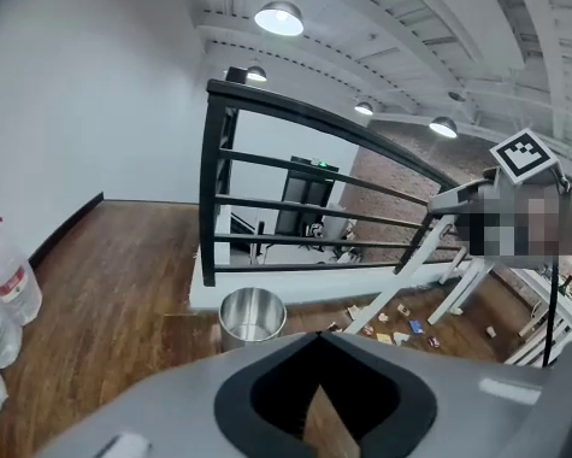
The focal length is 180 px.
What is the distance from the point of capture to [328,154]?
6.093m

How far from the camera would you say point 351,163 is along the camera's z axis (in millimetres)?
6456

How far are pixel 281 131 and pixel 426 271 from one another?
5.397 metres

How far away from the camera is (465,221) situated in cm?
19.6

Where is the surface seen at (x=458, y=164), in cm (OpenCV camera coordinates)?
(375.3, -156.0, 290.1)

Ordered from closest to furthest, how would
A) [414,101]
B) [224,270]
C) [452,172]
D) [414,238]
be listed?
1. [224,270]
2. [414,238]
3. [452,172]
4. [414,101]

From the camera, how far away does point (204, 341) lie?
2.384ft

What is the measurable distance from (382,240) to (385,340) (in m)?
4.688

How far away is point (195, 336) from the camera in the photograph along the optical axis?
0.737m

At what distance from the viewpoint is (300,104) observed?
0.580 metres

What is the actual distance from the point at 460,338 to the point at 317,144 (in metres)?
6.186

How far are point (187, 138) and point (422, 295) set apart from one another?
5.757 meters

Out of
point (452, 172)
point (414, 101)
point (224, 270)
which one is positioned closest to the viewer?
point (224, 270)

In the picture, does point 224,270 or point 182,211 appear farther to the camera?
point 182,211

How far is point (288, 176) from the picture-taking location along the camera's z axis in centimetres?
622.6

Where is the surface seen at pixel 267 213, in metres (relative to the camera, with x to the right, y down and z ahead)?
(-0.667, -0.557, 6.724)

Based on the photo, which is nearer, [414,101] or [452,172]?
[452,172]

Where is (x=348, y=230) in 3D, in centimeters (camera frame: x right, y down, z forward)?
(225.7, 4.4, 630.8)

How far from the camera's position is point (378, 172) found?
5.298 metres

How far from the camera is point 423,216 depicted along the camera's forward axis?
3721 millimetres

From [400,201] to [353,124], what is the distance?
478.1cm

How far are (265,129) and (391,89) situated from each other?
11.871 ft
